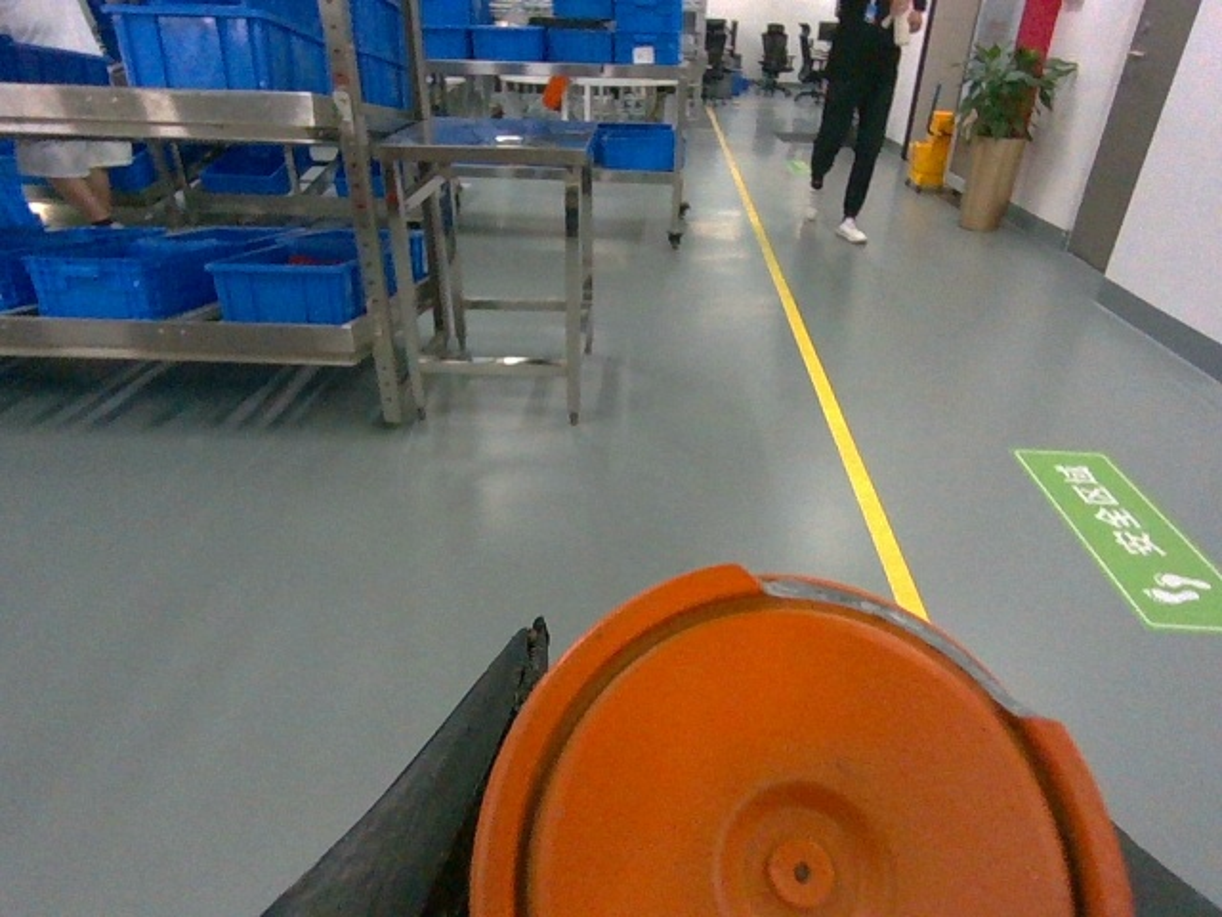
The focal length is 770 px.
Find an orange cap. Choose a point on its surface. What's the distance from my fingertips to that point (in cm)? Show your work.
Where the fingertips would meet: pixel (693, 649), depth: about 10.1 cm
Orange cap: pixel (793, 765), depth: about 6.8 cm
Ahead = object depth - fingertip depth = 6.8 - 10.1 = -3.3 cm
Right of the fingertips: about 0.6 cm
Down from the fingertips: about 0.3 cm
Distance = sqrt(ahead^2 + right^2 + down^2) = sqrt((-3.3)^2 + 0.6^2 + 0.3^2) = 3.4 cm
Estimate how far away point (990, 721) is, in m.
0.068
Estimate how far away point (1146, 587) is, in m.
1.750
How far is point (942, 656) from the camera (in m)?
0.069
